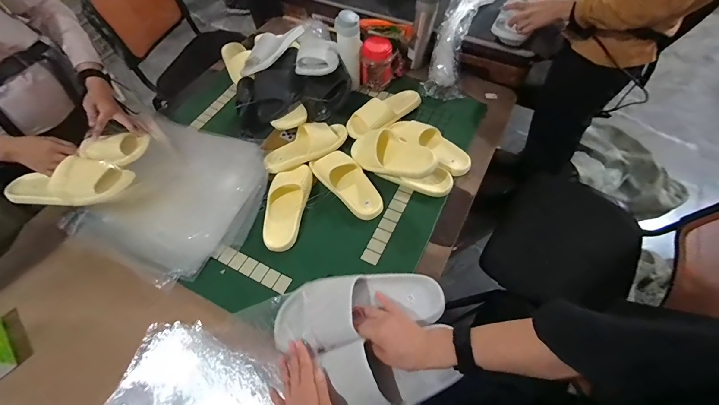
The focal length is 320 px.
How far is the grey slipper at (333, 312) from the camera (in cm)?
51.7
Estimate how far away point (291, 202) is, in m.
0.733
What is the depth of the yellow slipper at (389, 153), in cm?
78.0
